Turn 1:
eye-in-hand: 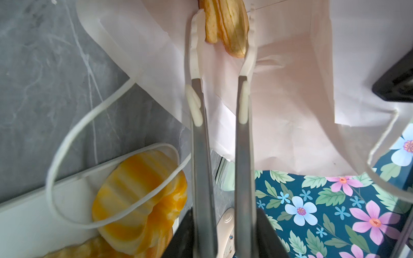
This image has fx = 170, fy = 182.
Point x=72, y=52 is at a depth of 13.8 centimeters.
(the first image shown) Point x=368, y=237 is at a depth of 40.8 centimeters.
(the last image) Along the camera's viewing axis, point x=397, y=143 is 33.4 centimeters out.
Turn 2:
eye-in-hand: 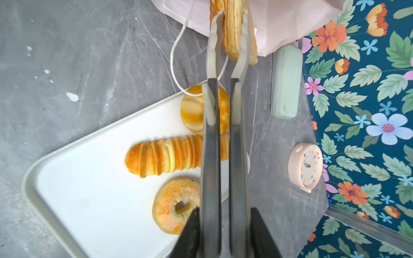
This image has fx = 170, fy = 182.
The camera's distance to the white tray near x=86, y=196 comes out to 25.7 centimeters.
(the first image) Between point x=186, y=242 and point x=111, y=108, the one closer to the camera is point x=186, y=242.
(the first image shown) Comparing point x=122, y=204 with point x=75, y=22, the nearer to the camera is point x=75, y=22.
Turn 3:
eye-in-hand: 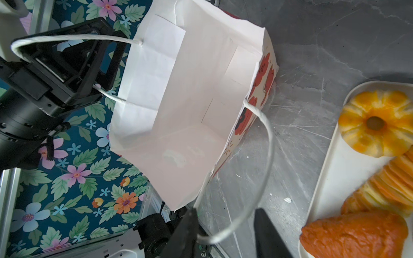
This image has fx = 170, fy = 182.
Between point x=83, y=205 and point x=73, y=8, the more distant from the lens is point x=83, y=205.
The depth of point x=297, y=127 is 32.4 centimeters.
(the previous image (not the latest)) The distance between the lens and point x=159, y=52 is 28.8 centimeters.
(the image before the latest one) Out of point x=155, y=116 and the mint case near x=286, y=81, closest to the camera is point x=155, y=116.
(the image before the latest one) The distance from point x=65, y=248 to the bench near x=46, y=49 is 23.8 centimeters.
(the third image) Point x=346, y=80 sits 26.8 centimeters from the camera.
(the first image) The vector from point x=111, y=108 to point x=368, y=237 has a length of 61.4 centimeters.
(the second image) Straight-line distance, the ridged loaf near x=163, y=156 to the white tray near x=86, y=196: 10.9 centimeters.
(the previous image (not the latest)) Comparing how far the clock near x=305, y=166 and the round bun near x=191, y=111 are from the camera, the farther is the clock.
